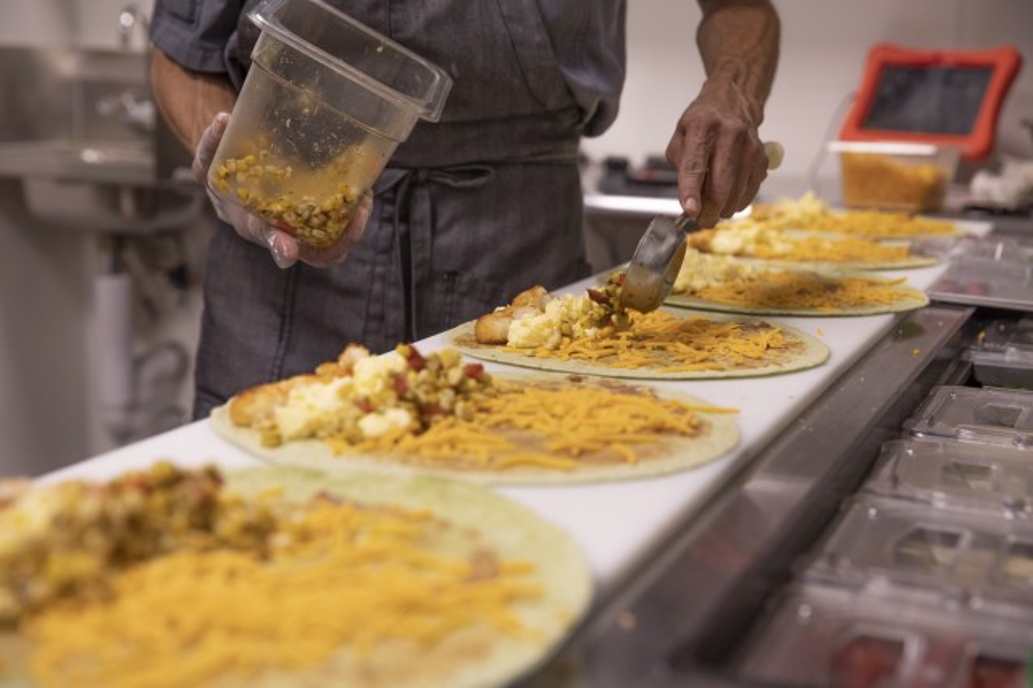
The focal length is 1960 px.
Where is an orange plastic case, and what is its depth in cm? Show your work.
Position in the image: (930, 63)
Edge pixels: (854, 102), (1009, 88)
Apparent size = √((1009 - 854)² + (102 - 88)²) = 156 px
Real size ≈ 21.4 cm
Depth = focal length × real size / apparent size = 1960 × 21.4 / 156 = 268.9 cm
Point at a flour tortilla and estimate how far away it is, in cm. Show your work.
Position in the image: (515, 475)
Edge pixels: (215, 432), (738, 436)
Apparent size = √((738 - 215)² + (436 - 432)²) = 523 px
Real size ≈ 32.1 cm
Depth = focal length × real size / apparent size = 1960 × 32.1 / 523 = 120.3 cm
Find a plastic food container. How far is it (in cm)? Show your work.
Position in the image: (894, 175)
Edge pixels: (840, 170), (953, 178)
Apparent size = √((953 - 840)² + (178 - 170)²) = 113 px
Real size ≈ 14.1 cm
Depth = focal length × real size / apparent size = 1960 × 14.1 / 113 = 244.6 cm
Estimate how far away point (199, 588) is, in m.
1.000
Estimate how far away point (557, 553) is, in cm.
107.2
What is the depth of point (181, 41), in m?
1.724
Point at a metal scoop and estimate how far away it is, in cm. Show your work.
Position in the image: (665, 254)
Edge pixels: (622, 304), (769, 142)
Apparent size = √((769 - 622)² + (304 - 142)²) = 219 px
Real size ≈ 16.9 cm
Depth = focal length × real size / apparent size = 1960 × 16.9 / 219 = 151.3 cm
